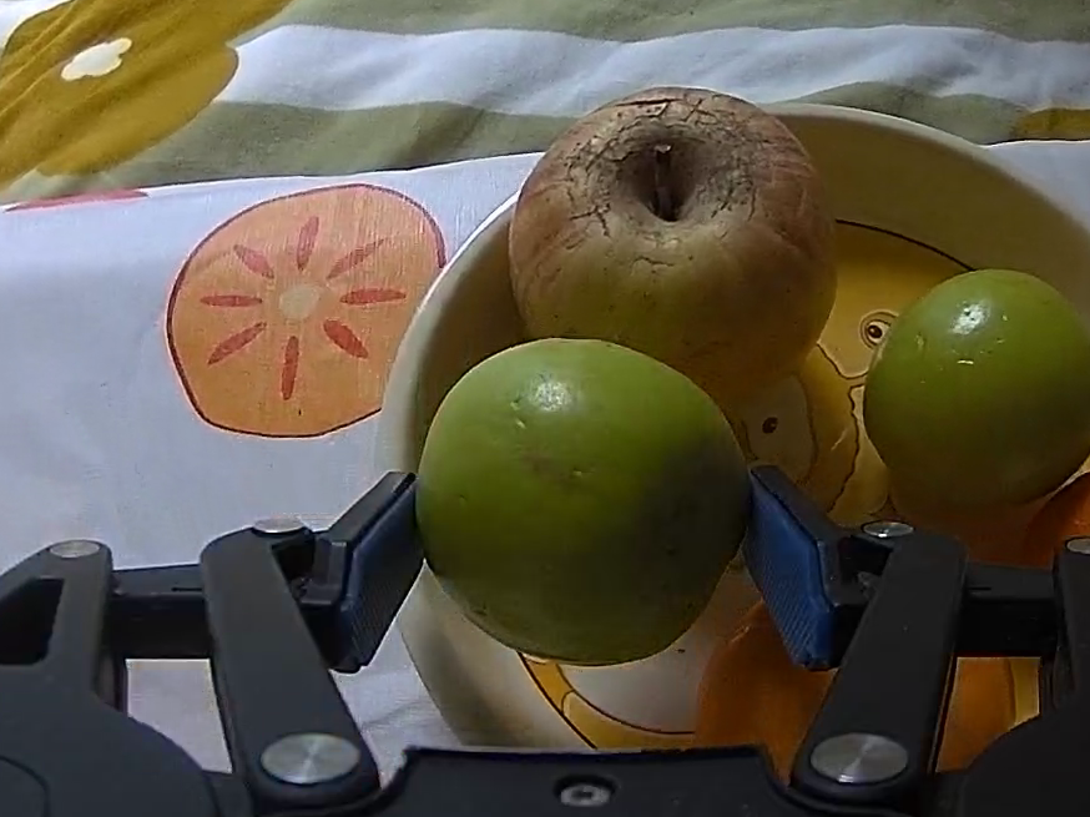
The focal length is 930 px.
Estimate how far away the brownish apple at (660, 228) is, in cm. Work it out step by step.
Physical size: about 6.9 cm
Edges: (526, 178), (834, 294)
Size in the image = sqrt((834 - 526)^2 + (294 - 178)^2) = 329 px
Distance = focal length * physical size / size in the image = 930 * 6.9 / 329 = 19.5 cm
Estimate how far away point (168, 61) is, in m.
0.56
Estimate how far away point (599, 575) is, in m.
0.12
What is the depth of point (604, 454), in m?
0.12
